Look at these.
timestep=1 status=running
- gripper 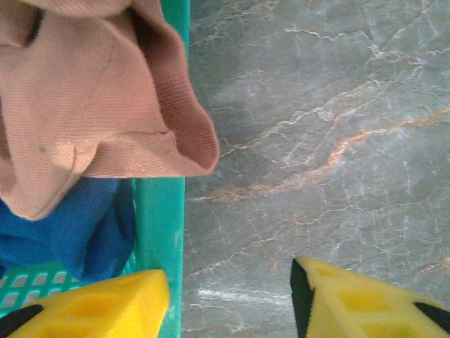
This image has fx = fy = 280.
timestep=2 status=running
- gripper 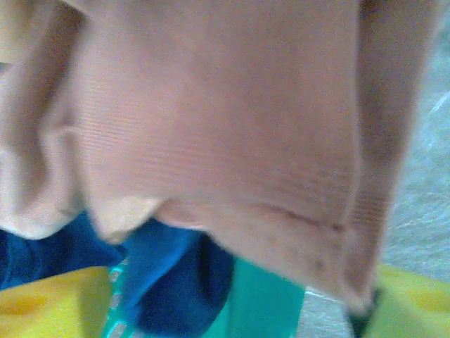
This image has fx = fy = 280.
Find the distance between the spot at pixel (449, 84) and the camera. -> 12.2 cm
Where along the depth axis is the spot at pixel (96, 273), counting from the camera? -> 9.0 cm
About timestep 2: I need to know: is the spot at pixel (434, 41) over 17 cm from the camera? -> no
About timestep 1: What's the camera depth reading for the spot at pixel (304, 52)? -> 16.7 cm
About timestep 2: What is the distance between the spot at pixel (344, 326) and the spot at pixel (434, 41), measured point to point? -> 15.8 cm
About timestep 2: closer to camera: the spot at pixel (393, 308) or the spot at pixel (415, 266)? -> the spot at pixel (393, 308)
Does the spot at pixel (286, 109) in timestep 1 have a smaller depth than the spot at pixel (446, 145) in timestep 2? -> no
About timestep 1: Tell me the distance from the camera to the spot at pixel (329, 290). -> 6.6 cm
